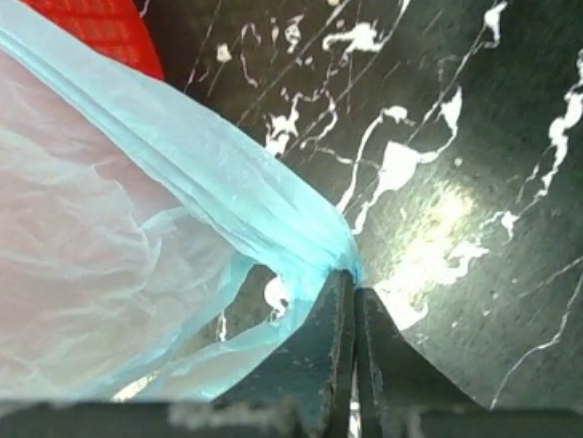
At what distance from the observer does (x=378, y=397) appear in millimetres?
81

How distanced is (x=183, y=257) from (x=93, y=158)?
49 mm

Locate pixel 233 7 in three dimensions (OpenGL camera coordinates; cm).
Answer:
(-2.1, 7.9, -23.9)

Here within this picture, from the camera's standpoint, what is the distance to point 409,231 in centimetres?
24.0

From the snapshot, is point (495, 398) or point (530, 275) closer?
point (530, 275)

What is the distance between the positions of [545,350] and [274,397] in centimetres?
18.3

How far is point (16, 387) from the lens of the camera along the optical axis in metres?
0.241

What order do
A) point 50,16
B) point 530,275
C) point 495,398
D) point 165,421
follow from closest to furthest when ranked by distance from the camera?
point 165,421 < point 50,16 < point 530,275 < point 495,398

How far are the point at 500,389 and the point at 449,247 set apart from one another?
63 millimetres

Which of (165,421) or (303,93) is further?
(303,93)

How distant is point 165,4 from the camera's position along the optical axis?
0.816 ft

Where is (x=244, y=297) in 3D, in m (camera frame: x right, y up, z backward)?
(-0.020, -0.034, -0.278)

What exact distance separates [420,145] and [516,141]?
3.5 cm

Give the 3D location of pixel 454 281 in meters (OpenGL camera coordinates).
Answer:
(0.063, -0.024, -0.239)

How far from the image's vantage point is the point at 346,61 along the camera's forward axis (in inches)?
9.01

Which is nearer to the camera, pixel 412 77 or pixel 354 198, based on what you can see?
pixel 412 77

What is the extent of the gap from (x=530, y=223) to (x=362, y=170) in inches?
2.59

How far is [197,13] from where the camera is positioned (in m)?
0.245

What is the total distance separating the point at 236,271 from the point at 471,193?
0.323 feet

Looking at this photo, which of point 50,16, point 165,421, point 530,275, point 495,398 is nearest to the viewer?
point 165,421

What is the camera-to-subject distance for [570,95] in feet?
0.664

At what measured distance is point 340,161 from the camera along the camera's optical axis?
24.2cm

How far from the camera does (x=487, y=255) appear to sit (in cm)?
23.1
